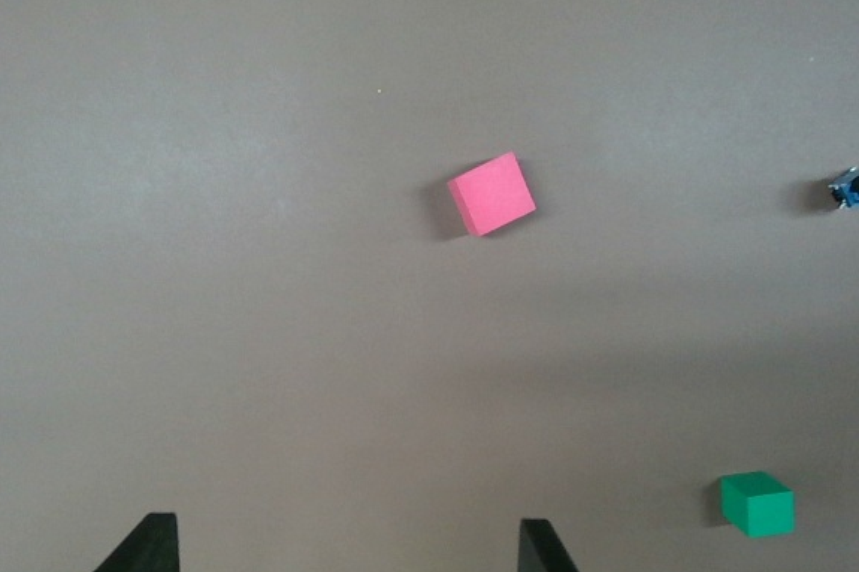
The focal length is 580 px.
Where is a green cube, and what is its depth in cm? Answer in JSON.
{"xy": [758, 501], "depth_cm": 61.7}
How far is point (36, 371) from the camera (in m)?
0.633
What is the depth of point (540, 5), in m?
0.562
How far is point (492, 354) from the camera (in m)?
0.633
